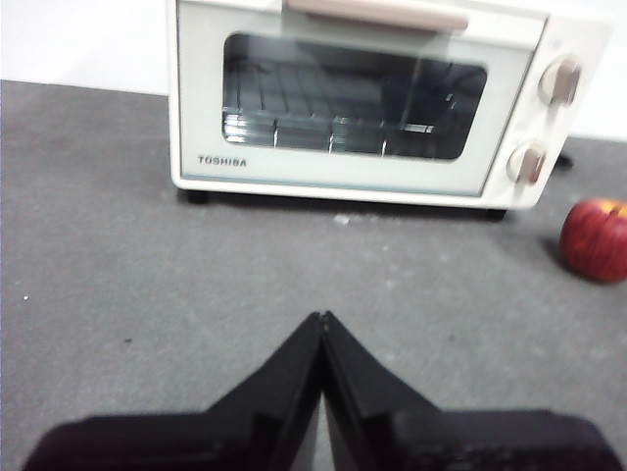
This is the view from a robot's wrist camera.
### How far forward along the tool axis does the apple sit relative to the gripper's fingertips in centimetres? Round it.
27 centimetres

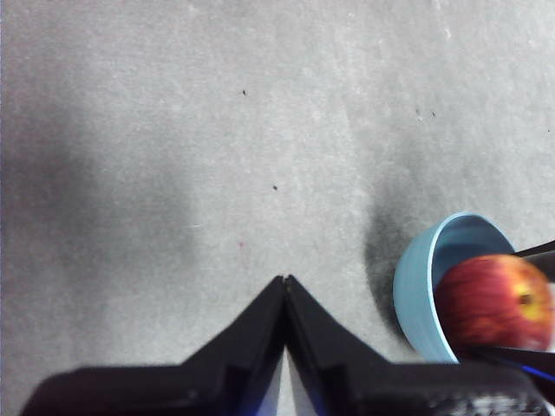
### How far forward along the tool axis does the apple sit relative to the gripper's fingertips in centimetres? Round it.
11 centimetres

